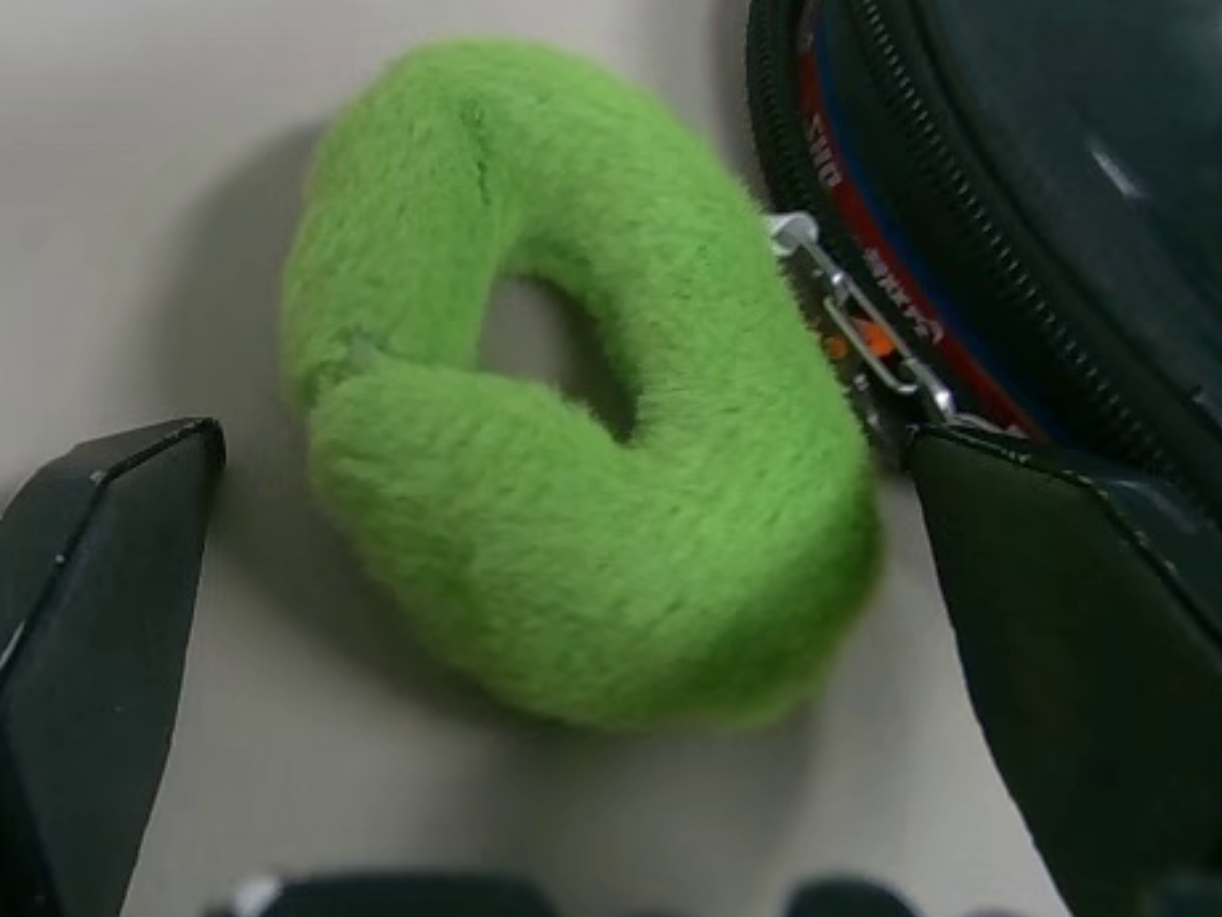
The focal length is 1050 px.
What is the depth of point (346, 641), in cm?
9.9
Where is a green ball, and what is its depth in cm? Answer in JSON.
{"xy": [572, 418], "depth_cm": 9.3}
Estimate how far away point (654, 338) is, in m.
0.10
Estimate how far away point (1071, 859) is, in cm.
7.3
